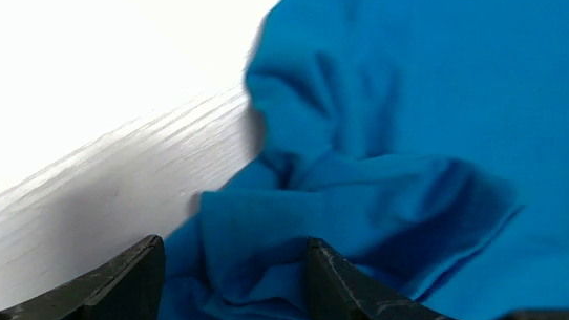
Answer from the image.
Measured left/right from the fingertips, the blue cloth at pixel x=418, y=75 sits 0.081 m right.
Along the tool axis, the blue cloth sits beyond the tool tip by 0.078 m.
